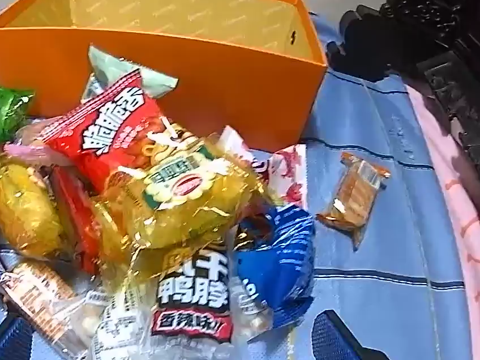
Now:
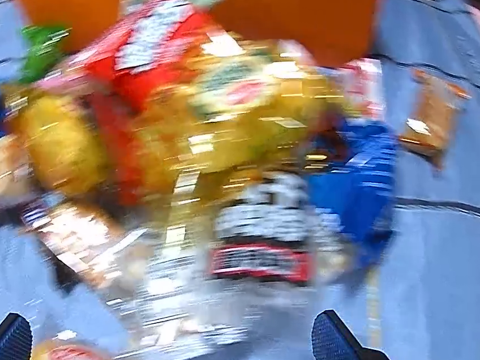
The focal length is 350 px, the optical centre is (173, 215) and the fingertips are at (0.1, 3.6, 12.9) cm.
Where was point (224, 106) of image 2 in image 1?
[170, 196]
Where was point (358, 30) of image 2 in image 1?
[294, 118]
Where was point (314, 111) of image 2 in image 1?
[244, 201]
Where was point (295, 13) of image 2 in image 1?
[239, 101]
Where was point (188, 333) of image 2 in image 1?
out of view
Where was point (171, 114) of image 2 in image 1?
[127, 198]
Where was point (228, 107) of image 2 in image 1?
[174, 197]
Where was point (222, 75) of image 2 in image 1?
[171, 168]
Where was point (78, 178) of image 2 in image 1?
[40, 243]
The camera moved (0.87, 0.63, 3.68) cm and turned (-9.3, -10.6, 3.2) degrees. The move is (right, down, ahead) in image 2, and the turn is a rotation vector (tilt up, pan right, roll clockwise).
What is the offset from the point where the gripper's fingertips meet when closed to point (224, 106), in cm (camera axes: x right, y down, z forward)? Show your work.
Match in image 1: (170, 196)
Lens distortion: too large to triangulate
Depth by eye ≈ 14.9 cm
Right of the camera ≈ 2.2 cm
Down from the camera ≈ -4.8 cm
From the fingertips = (right, down, depth) - fingertips = (2.2, -4.8, 14.9) - (0.1, 3.6, 12.9) = (2.1, -8.4, 2.0) cm
If I closed now, would that point be between the fingertips? no
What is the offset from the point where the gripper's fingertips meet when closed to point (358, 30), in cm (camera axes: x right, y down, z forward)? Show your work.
Match in image 1: (294, 118)
Lens distortion: too large to triangulate
Depth by eye ≈ 22.9 cm
Right of the camera ≈ 15.2 cm
Down from the camera ≈ -15.3 cm
From the fingertips = (right, down, depth) - fingertips = (15.2, -15.3, 22.9) - (0.1, 3.6, 12.9) = (15.1, -18.9, 10.0) cm
If I closed now, would that point be between the fingertips? no
